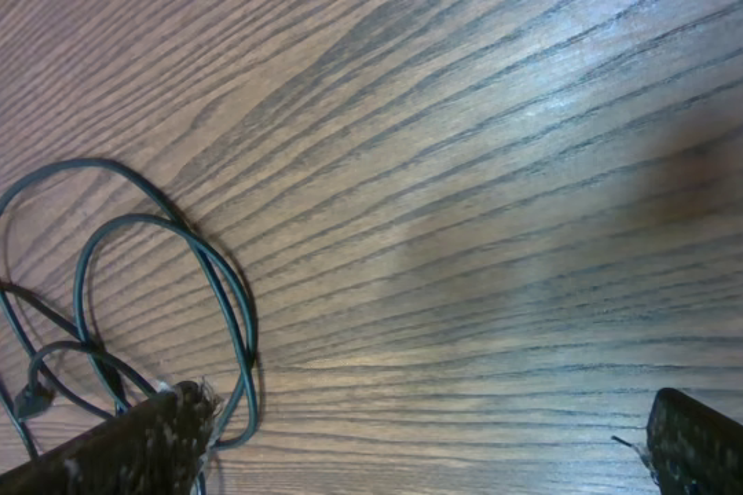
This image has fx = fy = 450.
- depth at the small plug: 304 millimeters.
- the small plug lateral offset: Left by 276 millimeters.
